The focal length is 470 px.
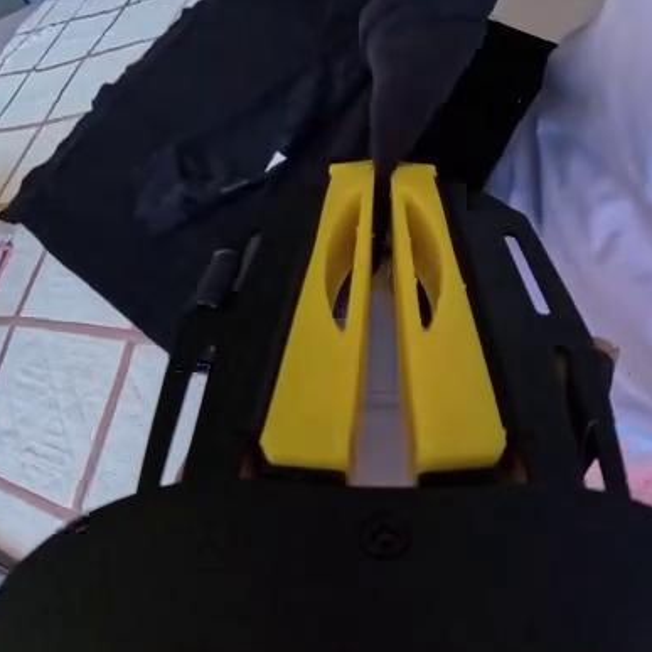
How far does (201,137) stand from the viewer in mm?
562

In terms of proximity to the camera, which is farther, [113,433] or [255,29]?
[255,29]

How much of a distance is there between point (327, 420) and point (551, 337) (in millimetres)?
41

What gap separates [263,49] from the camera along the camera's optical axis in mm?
600

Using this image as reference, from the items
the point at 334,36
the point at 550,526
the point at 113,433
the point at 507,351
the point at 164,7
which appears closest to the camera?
the point at 550,526

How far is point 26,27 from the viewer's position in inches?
39.44

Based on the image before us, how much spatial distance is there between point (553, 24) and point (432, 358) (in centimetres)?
174.3

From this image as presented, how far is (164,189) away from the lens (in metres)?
0.536

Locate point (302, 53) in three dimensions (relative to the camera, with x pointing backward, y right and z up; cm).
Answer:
(-57.9, -3.9, 37.2)

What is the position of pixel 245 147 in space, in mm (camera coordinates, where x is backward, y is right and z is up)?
(-541, -101, 211)

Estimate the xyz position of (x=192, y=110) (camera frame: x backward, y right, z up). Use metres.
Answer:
(-0.589, -0.189, 0.284)

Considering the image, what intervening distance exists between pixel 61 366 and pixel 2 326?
144mm

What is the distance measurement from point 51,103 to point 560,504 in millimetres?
981

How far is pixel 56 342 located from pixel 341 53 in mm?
521

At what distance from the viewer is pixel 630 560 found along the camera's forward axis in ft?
0.165

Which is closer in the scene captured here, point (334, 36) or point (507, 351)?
point (507, 351)

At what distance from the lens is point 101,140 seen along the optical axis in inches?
24.46

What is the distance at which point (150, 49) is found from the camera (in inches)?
27.31

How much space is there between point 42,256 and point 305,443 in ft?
2.084

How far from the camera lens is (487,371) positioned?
3.04 inches

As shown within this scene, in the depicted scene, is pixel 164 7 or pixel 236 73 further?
pixel 164 7

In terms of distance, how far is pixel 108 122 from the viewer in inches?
24.96

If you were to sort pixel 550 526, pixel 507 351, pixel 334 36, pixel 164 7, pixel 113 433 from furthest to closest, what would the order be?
1. pixel 164 7
2. pixel 334 36
3. pixel 113 433
4. pixel 507 351
5. pixel 550 526
